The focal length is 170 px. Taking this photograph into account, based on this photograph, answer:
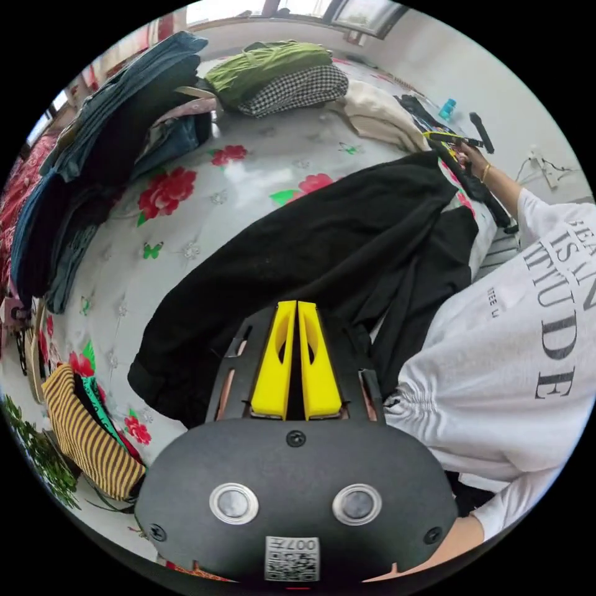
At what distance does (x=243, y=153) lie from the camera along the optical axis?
0.284 metres

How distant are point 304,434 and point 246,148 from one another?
1.533ft

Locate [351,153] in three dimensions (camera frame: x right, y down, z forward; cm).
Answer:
(12.2, -35.8, 32.0)

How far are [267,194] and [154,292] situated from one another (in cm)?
27.4

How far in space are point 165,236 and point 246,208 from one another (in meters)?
0.163

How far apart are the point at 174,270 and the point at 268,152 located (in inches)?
12.31

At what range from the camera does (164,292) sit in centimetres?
25.0

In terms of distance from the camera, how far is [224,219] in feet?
0.901

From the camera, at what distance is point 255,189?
0.286m

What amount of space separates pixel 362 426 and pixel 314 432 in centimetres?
1.7

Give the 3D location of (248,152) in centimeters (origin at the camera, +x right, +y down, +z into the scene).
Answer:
(-11.6, -32.4, 28.6)

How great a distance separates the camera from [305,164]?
0.993ft

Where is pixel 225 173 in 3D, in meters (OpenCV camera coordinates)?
(-0.153, -0.259, 0.278)

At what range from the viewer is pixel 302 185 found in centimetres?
29.7

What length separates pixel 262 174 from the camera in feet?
0.950

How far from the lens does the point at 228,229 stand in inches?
10.80

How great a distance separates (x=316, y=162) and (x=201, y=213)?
25.8cm

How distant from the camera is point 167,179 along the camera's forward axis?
0.253 meters
